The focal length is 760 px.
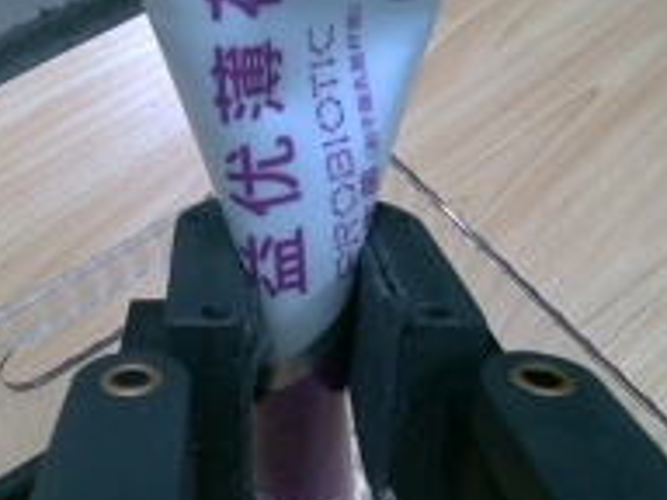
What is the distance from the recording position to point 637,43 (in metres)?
0.364

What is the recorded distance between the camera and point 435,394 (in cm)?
8.2

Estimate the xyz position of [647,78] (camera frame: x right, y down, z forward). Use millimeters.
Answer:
(134, -75, 349)

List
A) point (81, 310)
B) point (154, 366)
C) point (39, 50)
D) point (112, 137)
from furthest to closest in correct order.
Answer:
point (39, 50) > point (112, 137) > point (81, 310) > point (154, 366)

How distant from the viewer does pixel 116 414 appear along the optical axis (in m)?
0.065

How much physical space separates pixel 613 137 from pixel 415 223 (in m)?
0.250

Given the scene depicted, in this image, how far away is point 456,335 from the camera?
0.080 m

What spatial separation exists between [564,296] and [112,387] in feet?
0.739

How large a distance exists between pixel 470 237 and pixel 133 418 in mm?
89

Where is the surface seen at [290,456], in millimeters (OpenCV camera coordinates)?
(-6, 26, 96)

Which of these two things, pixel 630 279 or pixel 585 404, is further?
pixel 630 279

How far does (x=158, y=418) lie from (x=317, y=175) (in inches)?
1.29

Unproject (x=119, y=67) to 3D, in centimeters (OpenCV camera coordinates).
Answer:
(-9.8, -8.4, 33.3)

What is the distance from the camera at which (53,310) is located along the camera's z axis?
125 millimetres

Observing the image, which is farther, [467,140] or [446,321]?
[467,140]

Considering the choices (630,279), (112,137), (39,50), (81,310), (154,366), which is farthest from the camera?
(39,50)

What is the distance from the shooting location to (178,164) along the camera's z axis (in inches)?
11.75

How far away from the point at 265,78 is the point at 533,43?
308mm

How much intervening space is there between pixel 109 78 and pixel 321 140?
10.73 inches

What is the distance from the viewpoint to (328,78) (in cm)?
8.0

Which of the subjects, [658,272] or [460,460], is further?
[658,272]

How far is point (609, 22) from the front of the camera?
0.373m

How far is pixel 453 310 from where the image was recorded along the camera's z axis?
8.2cm
